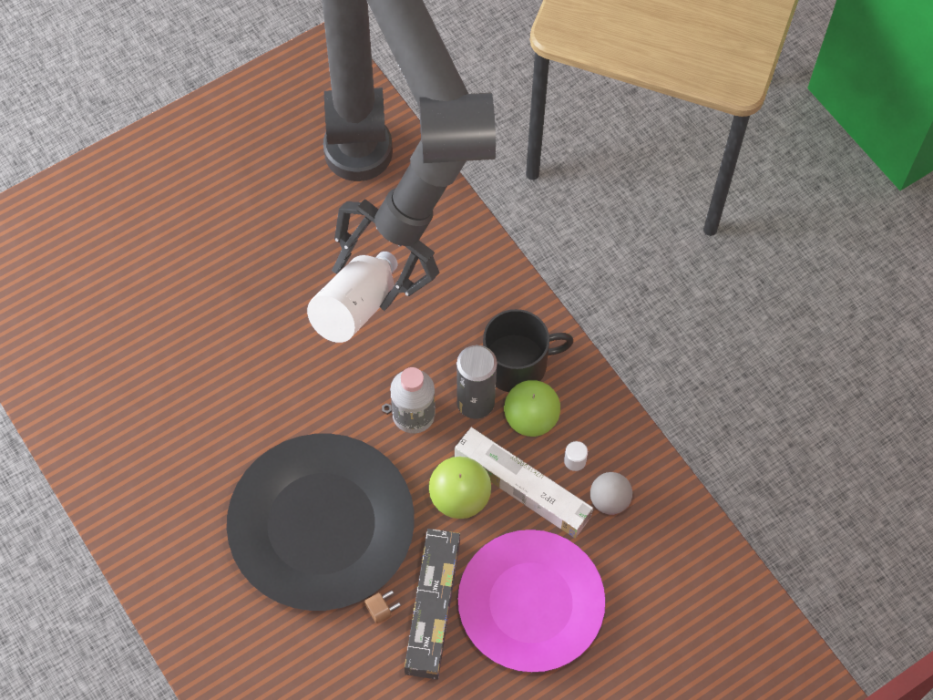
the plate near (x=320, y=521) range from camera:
2.3 metres
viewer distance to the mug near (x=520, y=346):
2.4 metres
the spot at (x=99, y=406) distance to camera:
2.4 metres
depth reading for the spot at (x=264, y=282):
2.4 metres
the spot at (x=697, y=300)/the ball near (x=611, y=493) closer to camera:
the ball near (x=611, y=493)
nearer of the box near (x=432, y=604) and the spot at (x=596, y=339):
the box near (x=432, y=604)
